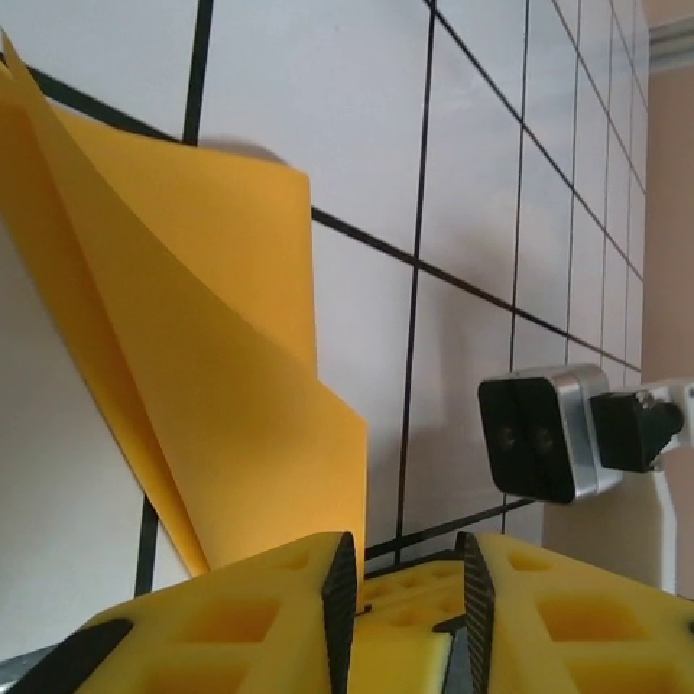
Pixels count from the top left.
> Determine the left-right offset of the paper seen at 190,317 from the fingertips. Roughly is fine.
45 mm left
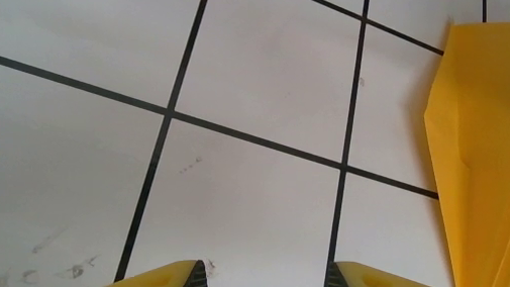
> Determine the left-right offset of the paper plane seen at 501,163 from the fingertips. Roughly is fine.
139 mm right
